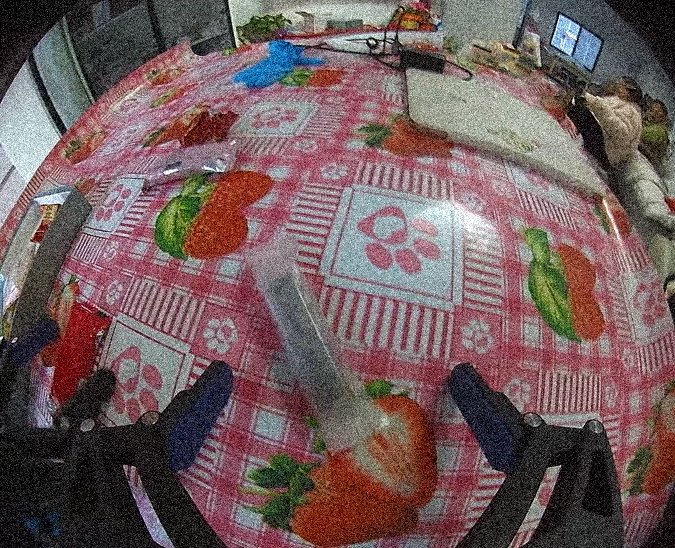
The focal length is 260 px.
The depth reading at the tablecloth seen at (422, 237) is 0.138 metres.
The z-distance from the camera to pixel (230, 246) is 0.137 metres.
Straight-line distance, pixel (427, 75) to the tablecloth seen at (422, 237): 0.269 metres.
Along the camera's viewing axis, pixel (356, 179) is 0.158 metres out.
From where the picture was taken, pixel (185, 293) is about 0.125 metres away.
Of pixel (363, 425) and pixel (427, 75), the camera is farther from pixel (427, 75).
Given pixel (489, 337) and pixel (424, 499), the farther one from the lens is pixel (489, 337).
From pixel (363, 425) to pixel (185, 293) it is 0.112 metres.
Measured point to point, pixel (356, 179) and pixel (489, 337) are 0.123 metres apart.
